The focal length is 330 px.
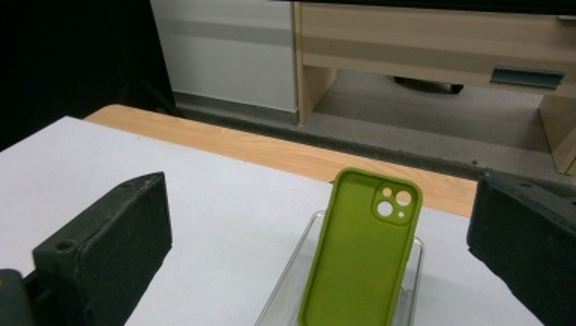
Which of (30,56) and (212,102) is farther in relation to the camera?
(212,102)

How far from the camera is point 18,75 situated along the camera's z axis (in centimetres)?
119.3

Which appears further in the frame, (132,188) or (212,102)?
(212,102)

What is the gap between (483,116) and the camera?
1.691 m

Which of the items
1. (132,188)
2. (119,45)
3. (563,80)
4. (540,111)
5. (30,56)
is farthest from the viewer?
(540,111)

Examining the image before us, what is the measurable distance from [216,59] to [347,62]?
0.676m

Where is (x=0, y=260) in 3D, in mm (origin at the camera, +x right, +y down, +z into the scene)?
(-325, 111, 369)

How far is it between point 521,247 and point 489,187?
17 millimetres

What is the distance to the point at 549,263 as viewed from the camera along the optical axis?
0.068 metres

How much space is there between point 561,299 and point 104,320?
0.299ft

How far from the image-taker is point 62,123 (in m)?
0.609

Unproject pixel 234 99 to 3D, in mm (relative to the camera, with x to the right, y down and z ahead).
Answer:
(-292, -347, 1796)

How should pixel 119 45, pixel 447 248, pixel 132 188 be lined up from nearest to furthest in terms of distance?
pixel 132 188
pixel 447 248
pixel 119 45

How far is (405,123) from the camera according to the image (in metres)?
1.679

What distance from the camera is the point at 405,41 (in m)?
1.266

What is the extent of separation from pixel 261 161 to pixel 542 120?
172.7 centimetres

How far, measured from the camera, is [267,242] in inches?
14.54

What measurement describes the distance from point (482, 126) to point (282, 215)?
5.175 ft

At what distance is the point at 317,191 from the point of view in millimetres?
430

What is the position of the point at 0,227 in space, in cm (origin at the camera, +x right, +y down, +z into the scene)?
(-36.2, 8.1, 41.1)

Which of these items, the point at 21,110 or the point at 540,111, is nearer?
the point at 21,110

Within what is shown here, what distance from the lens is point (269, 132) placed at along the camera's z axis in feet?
5.572

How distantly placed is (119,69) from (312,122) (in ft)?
3.219
